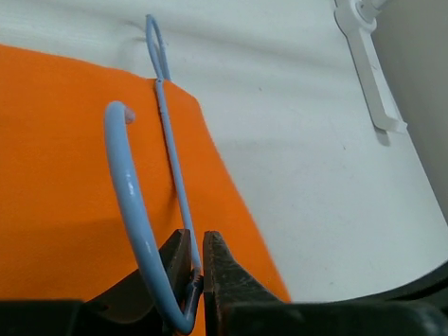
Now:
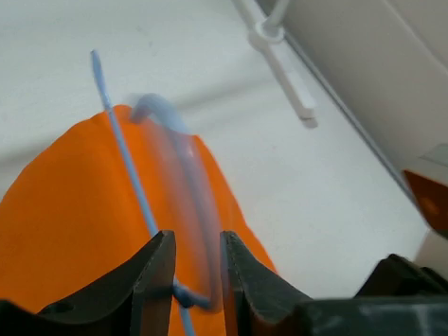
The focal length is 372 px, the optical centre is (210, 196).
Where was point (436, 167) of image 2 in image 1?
moved
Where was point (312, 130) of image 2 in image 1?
[383, 146]
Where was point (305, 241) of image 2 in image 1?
[362, 285]
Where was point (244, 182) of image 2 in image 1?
[305, 175]
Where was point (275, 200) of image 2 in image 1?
[336, 214]
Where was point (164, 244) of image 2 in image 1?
on the gripper
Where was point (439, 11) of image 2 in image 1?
out of view
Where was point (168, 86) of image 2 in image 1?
[237, 12]
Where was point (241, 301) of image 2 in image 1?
on the gripper
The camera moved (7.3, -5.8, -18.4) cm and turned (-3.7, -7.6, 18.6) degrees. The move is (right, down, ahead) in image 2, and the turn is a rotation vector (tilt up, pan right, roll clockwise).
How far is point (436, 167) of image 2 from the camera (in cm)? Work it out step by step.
Match in image 1: it moved, so can't triangulate
Depth ≈ 16.4 cm
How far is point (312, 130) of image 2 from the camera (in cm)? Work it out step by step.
Match in image 1: (383, 146)
Lens distortion: small
Without the rotation = (383, 146) rotated by (3.7, 7.6, -18.6) degrees = (418, 51)
Disparity in x = 418 − 312 = 106 px
Pixels from centre = 418 − 210 = 208 px
Depth = (focal length × move right − pixels from centre × move ahead) ÷ disparity = (372 × 7.3 − 208 × (-18.4)) ÷ 106 = (2715.6 − (-3827.2)) ÷ 106 = 6542.8 ÷ 106 = 61.7 cm
